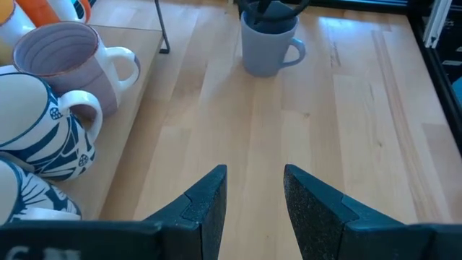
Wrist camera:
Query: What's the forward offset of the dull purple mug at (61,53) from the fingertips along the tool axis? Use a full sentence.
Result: Moving straight along its axis, the tool tip reaches the level of the dull purple mug at (61,53) after 20.1 cm.
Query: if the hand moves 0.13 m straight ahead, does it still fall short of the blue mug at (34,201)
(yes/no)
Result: no
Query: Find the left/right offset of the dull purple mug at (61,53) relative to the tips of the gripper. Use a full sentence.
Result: The side-to-side move that centers the gripper on the dull purple mug at (61,53) is 22.1 cm left.
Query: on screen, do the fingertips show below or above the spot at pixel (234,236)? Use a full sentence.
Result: The fingertips appear above the spot at pixel (234,236) in the image.
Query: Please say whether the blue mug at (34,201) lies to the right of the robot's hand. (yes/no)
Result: no
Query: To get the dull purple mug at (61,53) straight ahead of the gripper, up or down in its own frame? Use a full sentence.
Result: In the gripper's own frame, the vertical direction toward the dull purple mug at (61,53) is up.
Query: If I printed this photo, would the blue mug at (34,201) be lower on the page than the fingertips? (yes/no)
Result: Yes.
